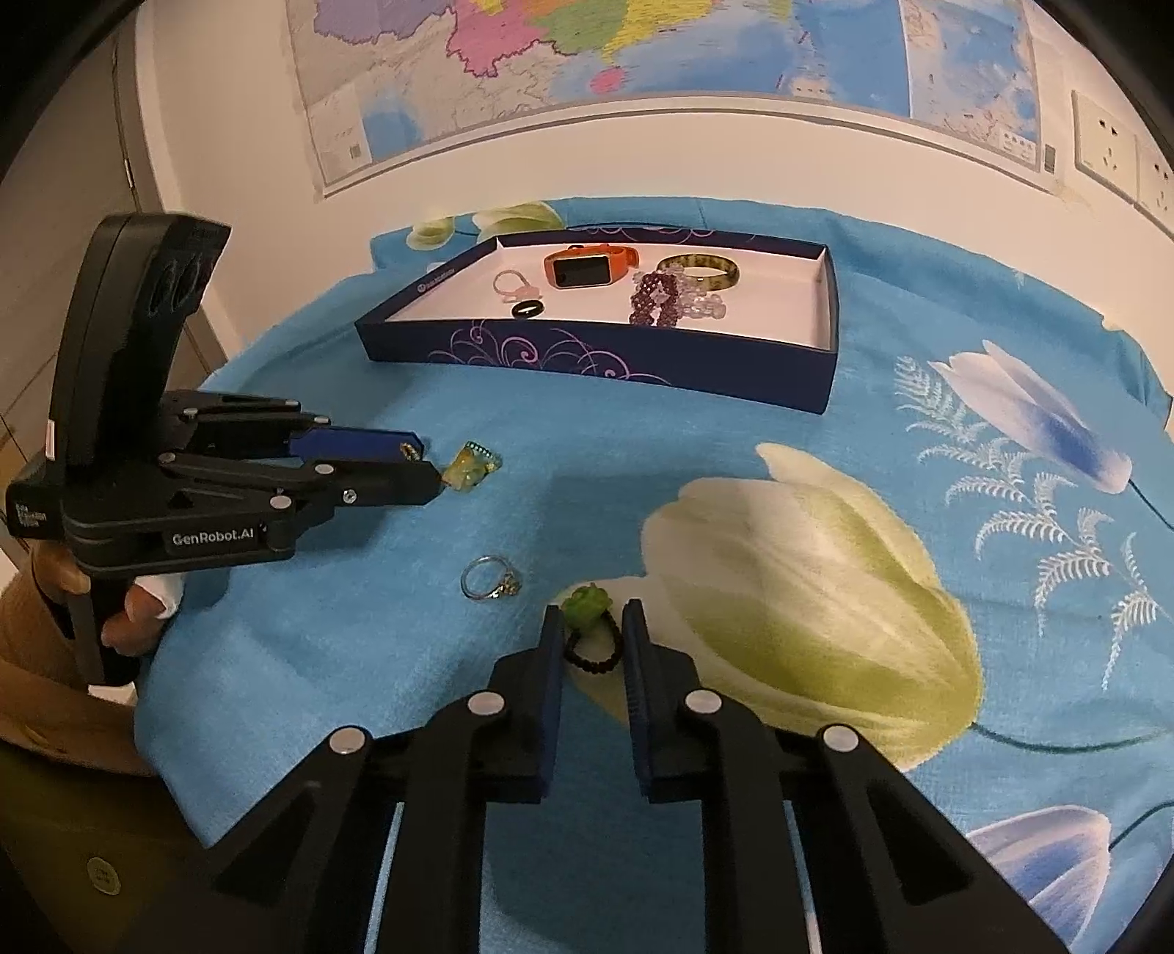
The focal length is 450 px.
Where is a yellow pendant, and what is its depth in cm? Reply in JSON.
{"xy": [473, 466], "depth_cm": 17.5}
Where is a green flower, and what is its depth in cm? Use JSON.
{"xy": [591, 627], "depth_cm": 12.9}
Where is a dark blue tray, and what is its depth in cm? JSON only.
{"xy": [587, 360], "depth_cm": 21.5}
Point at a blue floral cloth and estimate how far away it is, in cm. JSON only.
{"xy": [807, 573], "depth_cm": 12.9}
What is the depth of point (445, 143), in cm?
38.8
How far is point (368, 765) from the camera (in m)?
0.060
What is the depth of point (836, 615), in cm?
11.7
